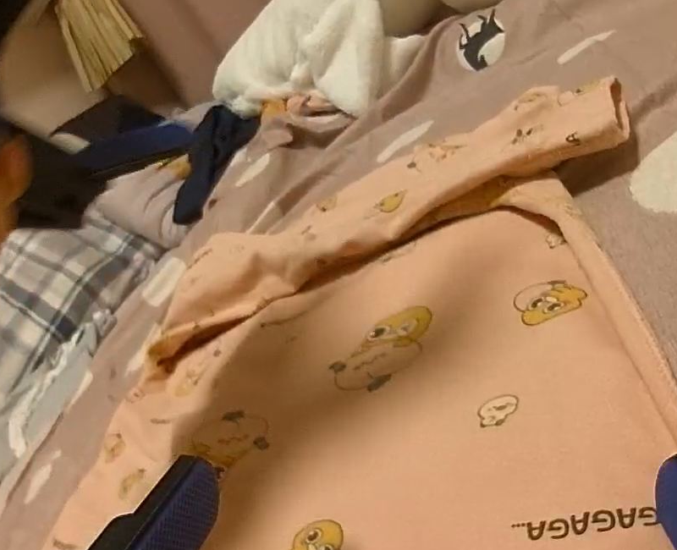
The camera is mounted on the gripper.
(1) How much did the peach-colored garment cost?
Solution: Can't tell from the photo.
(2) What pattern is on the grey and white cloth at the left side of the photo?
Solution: It has a plaid pattern of crossing stripes.
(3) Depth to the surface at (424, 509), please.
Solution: 4.9 in.
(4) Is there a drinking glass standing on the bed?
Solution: No, there is no drinking glass on the bed.
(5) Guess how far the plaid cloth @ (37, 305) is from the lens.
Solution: 31.8 in.
